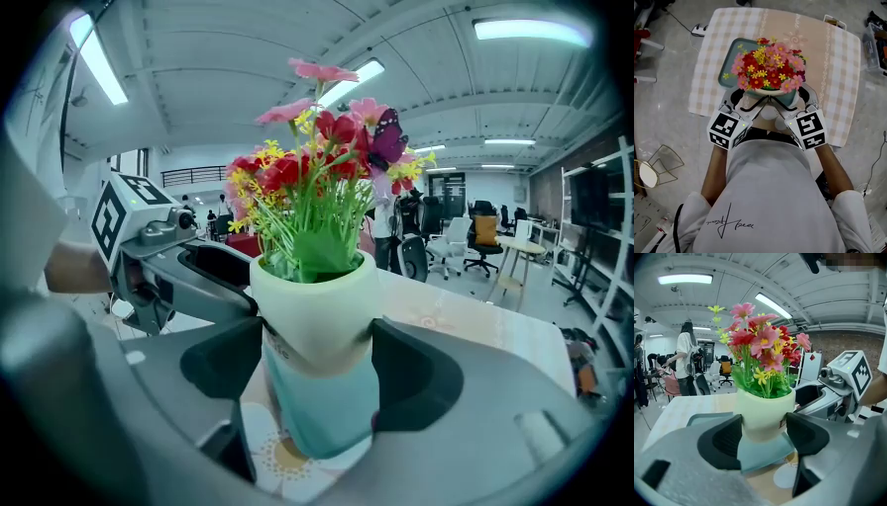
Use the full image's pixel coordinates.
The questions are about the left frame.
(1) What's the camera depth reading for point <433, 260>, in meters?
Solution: roughly 2.10m
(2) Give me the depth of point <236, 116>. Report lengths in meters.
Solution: roughly 1.88m
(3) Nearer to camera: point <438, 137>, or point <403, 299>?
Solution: point <403, 299>
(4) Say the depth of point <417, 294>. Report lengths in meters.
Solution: roughly 0.35m
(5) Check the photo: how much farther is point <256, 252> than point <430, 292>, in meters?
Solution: roughly 1.25m
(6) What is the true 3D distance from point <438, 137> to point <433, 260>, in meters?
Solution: roughly 2.72m
